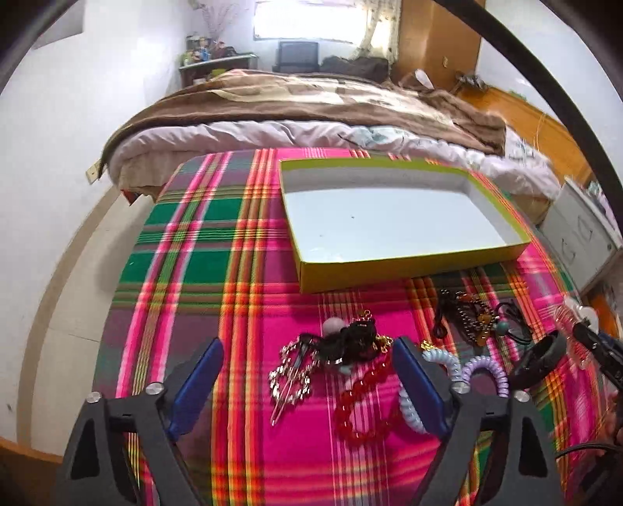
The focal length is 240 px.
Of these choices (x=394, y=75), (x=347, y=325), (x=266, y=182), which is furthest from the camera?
(x=394, y=75)

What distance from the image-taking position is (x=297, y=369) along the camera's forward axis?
0.139m

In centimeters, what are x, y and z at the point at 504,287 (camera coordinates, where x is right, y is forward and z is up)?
(20.7, 19.1, -1.7)

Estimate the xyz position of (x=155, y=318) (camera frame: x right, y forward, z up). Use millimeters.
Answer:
(-116, 152, -35)

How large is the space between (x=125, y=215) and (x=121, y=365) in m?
1.287

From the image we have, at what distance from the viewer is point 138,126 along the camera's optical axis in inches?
17.82

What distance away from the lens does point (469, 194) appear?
28.5 centimetres

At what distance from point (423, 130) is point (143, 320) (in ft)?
3.113

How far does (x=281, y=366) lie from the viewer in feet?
0.459

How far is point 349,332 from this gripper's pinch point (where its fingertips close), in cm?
2.6

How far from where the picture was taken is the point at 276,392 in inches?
5.09

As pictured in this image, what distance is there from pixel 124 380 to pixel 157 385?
0.332 ft

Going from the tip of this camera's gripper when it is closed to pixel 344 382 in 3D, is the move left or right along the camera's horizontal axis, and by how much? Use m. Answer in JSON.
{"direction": "right", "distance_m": 0.022}

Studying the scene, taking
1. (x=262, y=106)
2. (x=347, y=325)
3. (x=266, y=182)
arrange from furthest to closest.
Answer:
1. (x=262, y=106)
2. (x=266, y=182)
3. (x=347, y=325)

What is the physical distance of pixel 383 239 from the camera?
0.215 metres

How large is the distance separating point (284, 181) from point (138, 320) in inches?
7.95

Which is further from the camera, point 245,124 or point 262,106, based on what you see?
point 262,106

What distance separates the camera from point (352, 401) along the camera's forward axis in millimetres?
125

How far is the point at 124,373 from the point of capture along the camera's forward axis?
0.399 feet

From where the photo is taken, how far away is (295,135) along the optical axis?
0.541m

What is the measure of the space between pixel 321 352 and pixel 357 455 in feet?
0.225

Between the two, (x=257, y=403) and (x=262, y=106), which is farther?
(x=262, y=106)

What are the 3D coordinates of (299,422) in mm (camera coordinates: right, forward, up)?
(-6, 120, -88)

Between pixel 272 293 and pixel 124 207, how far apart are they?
4.614 ft

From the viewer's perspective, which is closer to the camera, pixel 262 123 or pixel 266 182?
pixel 266 182

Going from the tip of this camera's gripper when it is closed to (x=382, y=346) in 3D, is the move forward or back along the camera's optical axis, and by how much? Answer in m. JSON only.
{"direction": "forward", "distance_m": 0.019}

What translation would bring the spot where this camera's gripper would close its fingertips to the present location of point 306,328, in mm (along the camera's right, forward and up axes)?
(-2, 28, -3)
